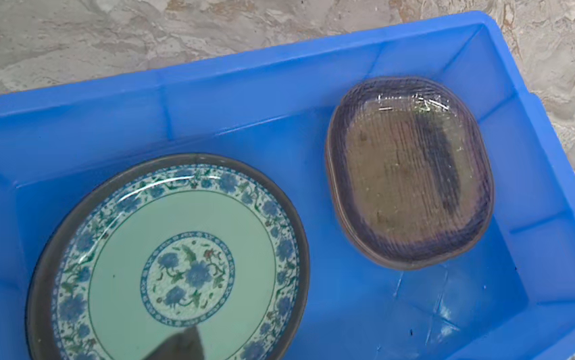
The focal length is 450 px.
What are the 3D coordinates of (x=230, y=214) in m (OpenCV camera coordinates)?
(-0.035, 0.019, 0.351)

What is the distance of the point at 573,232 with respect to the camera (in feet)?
1.013

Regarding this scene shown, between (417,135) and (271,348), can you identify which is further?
(417,135)

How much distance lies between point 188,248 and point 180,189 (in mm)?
38

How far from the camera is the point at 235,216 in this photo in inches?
13.83

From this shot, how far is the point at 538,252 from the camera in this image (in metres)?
0.352

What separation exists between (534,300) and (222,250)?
0.844ft

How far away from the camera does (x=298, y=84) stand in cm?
34.3

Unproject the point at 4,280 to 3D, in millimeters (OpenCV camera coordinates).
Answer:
(-144, 45, 315)

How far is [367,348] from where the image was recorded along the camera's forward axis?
35.9 centimetres

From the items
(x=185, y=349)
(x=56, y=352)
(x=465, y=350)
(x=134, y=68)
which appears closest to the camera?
(x=185, y=349)

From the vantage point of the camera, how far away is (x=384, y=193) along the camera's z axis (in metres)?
0.368

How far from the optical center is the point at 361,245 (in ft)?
1.121

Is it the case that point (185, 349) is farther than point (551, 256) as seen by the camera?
No

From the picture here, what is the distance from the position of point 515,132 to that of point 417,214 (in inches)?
4.04

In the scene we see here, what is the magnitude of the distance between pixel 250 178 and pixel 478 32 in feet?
0.696

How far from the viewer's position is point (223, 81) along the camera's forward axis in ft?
0.995

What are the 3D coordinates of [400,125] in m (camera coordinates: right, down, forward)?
(0.096, -0.043, 0.383)

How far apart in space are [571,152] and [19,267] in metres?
0.464

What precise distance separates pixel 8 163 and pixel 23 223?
0.045 meters

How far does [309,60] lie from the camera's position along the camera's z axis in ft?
1.021

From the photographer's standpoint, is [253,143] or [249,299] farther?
[253,143]

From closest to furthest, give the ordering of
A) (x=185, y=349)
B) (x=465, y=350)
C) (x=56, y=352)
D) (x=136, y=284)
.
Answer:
(x=185, y=349) → (x=56, y=352) → (x=136, y=284) → (x=465, y=350)
